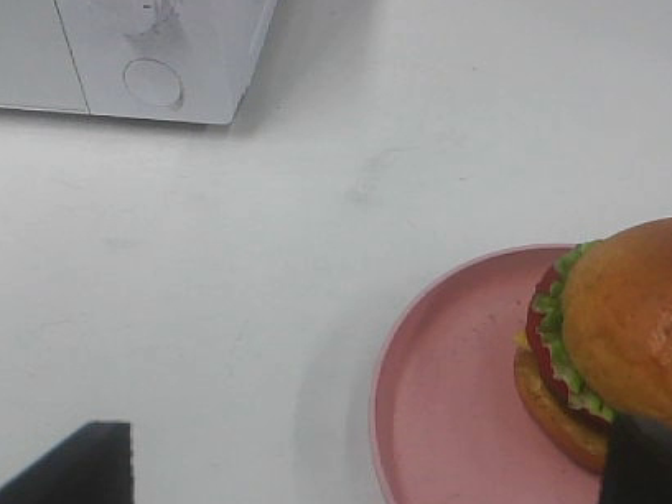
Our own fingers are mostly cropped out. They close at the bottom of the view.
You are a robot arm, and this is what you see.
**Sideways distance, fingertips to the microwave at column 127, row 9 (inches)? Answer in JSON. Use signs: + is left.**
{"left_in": 4.8}

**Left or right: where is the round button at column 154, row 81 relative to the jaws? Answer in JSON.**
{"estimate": "left"}

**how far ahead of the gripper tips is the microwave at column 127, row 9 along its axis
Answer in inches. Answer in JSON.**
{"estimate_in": 14.5}

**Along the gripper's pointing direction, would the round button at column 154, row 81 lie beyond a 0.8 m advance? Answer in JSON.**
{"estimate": false}

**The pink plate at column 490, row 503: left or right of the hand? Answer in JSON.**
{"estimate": "right"}

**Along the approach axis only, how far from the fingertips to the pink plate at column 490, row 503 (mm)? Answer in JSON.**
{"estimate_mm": 205}

